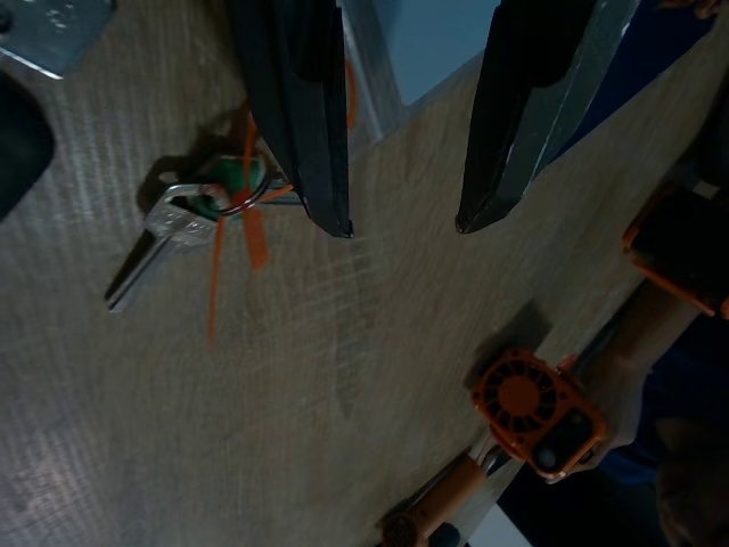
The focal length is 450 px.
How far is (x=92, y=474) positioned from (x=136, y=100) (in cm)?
14.2

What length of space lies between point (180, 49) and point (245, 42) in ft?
0.147

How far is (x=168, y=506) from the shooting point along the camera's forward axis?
0.695ft

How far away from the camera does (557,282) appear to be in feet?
1.117

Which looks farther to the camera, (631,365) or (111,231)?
(631,365)

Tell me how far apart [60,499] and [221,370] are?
7.5 centimetres

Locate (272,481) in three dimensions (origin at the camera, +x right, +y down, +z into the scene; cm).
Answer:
(-5.6, 11.5, 25.9)

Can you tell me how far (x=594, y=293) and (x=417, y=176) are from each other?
1.009 ft

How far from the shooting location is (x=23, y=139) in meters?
0.092

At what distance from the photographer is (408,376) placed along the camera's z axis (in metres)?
0.283

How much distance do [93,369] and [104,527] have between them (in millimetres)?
95

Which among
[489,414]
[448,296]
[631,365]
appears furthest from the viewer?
[631,365]

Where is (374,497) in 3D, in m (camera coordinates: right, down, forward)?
(0.004, 0.189, 0.393)

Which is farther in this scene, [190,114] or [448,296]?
[448,296]

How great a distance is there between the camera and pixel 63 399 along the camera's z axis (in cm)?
14.2

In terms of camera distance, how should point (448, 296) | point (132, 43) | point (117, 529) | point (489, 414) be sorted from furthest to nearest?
point (489, 414)
point (448, 296)
point (117, 529)
point (132, 43)

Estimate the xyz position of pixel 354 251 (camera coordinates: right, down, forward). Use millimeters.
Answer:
(-6, -13, 184)

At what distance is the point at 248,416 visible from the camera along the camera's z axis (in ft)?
0.677

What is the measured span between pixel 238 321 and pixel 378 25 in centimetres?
10.9

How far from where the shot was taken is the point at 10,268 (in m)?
0.110

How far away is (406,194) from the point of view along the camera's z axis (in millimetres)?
180

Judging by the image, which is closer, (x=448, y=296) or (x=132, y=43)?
(x=132, y=43)

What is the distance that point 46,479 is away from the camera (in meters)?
0.157
